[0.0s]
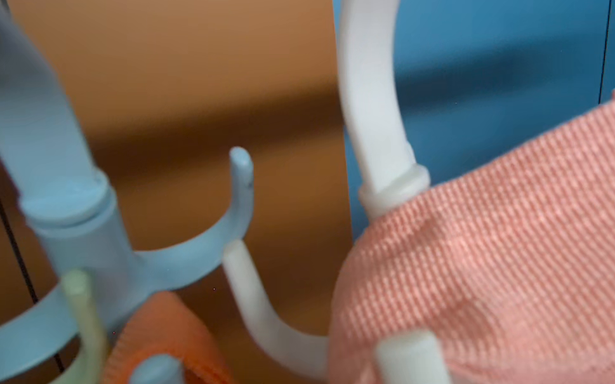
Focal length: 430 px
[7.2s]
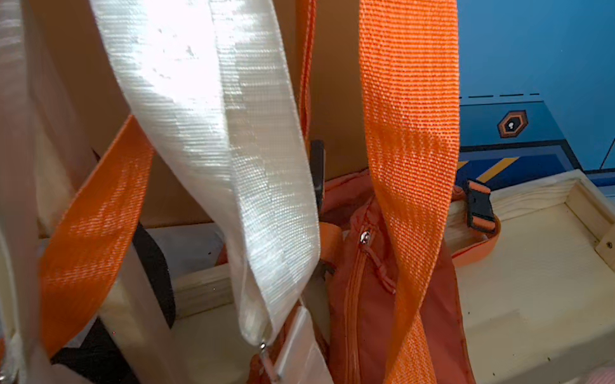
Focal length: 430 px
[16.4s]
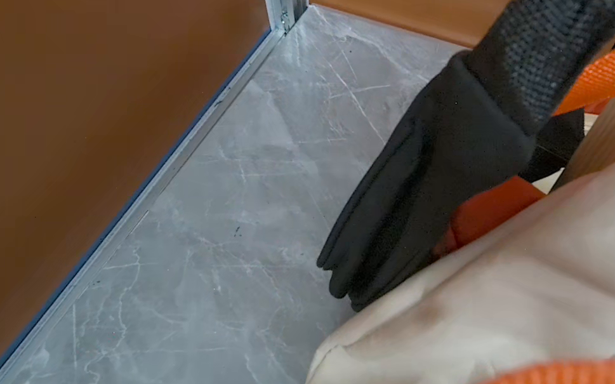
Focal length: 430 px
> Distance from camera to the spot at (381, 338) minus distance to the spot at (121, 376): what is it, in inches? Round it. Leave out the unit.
-5
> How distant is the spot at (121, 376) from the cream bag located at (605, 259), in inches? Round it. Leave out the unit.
12
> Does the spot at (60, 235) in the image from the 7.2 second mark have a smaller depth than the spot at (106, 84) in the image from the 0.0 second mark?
yep
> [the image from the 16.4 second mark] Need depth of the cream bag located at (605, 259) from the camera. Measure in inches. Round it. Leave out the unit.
4
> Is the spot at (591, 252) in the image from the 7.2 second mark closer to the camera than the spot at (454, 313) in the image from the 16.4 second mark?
nope
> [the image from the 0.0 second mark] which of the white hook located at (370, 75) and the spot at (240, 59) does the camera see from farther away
spot at (240, 59)
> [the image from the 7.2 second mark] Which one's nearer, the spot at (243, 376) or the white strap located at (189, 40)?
white strap located at (189, 40)
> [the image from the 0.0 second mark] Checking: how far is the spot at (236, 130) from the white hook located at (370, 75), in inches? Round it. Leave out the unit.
11
